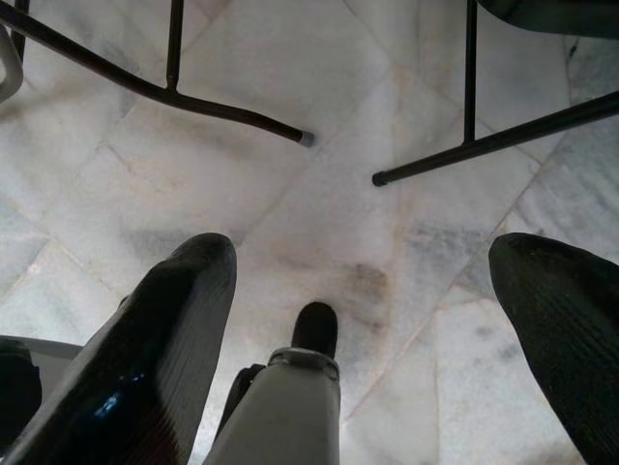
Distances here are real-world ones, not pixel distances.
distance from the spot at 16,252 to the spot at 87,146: 22.2 cm
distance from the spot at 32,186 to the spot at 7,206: 5.6 cm
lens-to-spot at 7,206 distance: 70.1 cm
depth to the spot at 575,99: 67.8 cm
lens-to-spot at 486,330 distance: 62.7 cm
